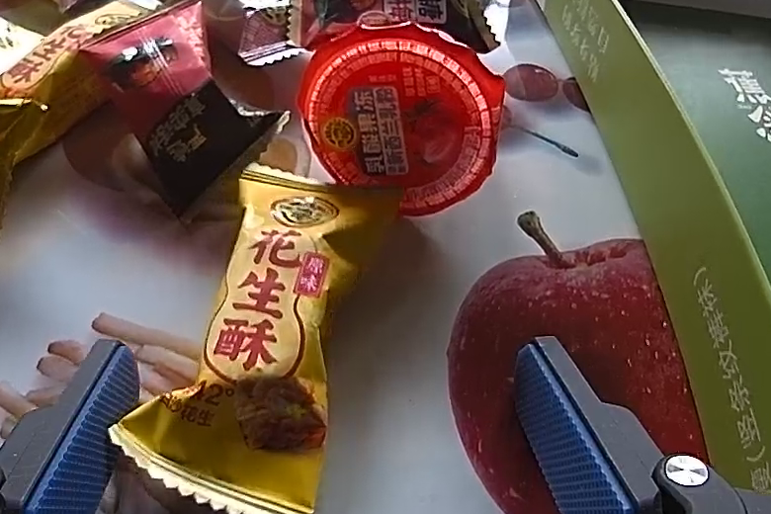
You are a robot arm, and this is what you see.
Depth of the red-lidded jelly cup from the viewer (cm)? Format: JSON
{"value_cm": 13.4}
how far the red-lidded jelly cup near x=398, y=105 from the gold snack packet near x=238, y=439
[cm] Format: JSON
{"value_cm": 7.8}
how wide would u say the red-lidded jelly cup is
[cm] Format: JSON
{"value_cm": 4.7}
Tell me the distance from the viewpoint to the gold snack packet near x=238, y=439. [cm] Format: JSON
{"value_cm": 10.0}
